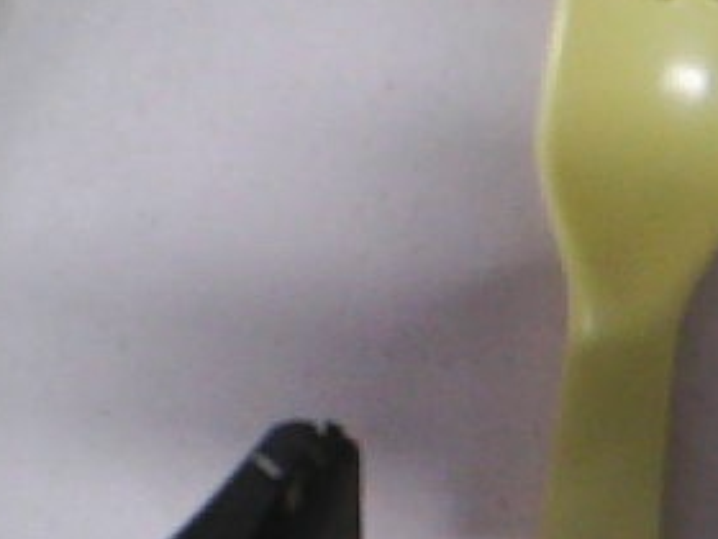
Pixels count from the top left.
Between the point at (x=657, y=39) and the point at (x=275, y=481), the nearer to the camera turns out to be the point at (x=275, y=481).
Along the camera's viewing axis, the point at (x=232, y=147) is 0.152 m out.
The distance from the point at (x=232, y=147) to the point at (x=196, y=242) is 0.012 m.
In this image, the depth of the point at (x=196, y=242) is roughly 0.155 m.
